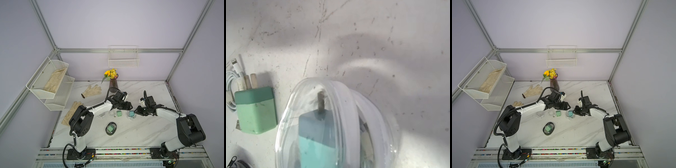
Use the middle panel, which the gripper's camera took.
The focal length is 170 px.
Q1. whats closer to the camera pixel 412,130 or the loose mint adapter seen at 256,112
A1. pixel 412,130

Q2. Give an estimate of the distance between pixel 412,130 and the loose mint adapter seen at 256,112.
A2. 5.9 inches

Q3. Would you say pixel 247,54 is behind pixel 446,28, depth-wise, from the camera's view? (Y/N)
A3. Y

